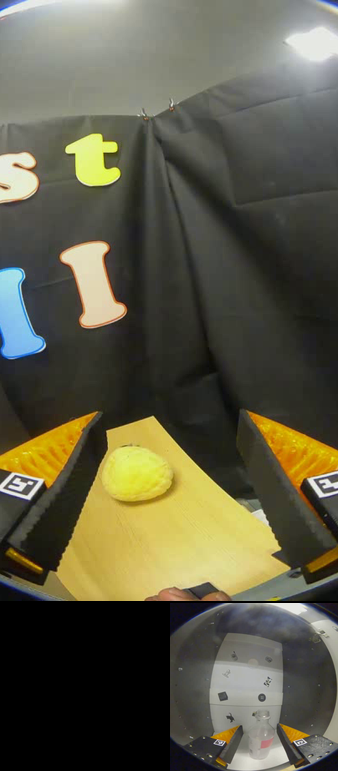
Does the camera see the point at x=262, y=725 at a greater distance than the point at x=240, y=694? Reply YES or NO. NO.
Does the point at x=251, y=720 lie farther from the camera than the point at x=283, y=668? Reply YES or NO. NO.
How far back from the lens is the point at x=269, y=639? From where the picture was taken, the point at x=269, y=639 is about 0.397m away.
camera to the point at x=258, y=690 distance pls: The range from the camera to the point at x=258, y=690 is 0.359m.
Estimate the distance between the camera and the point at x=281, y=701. The camera is separated from the point at x=281, y=701 by 0.384m.
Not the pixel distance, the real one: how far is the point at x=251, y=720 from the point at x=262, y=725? The point at x=262, y=725 lies at a distance from the point at x=251, y=720 of about 0.219m.
